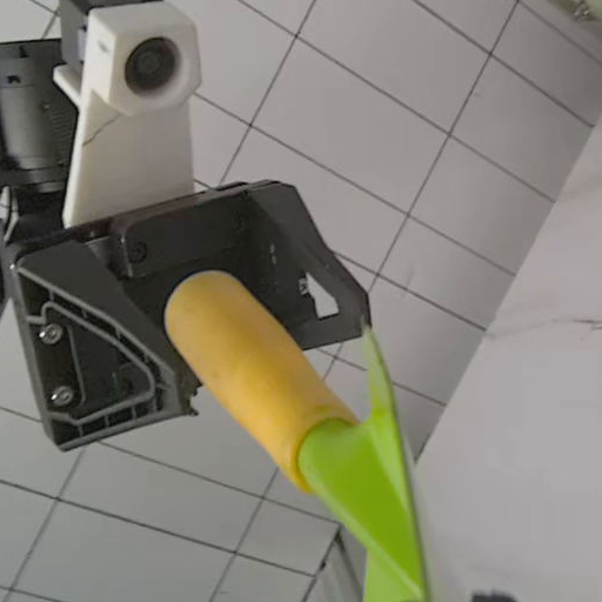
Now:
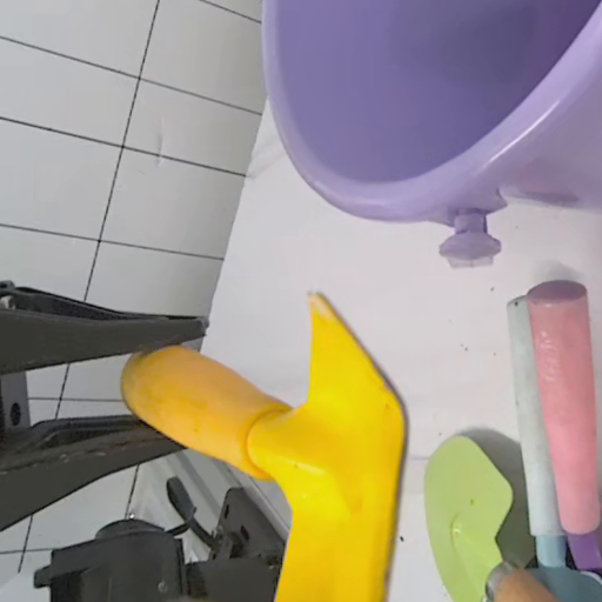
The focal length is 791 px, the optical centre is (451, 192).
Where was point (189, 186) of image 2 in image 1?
[429, 326]
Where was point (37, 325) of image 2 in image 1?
moved
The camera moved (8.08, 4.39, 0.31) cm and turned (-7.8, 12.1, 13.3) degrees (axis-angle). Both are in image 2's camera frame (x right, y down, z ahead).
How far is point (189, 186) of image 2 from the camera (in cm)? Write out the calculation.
Same point in image 1: (429, 326)
Lens distortion: small, but non-square pixels can throw off triangulation
Estimated depth ≈ 75.5 cm
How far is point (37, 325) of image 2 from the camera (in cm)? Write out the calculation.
Same point in image 1: it moved, so can't triangulate
Estimated depth ≈ 22.0 cm
